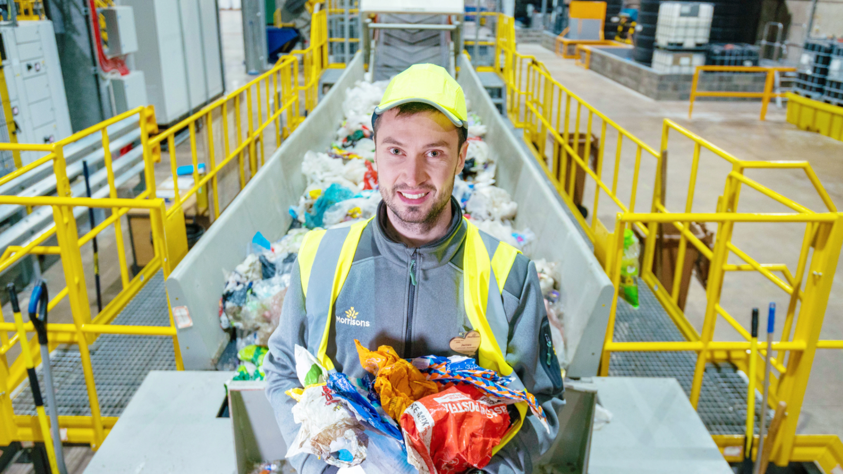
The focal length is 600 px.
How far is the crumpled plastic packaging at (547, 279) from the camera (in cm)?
393.8
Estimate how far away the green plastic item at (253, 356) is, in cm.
340.8
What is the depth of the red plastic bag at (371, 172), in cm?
581.1
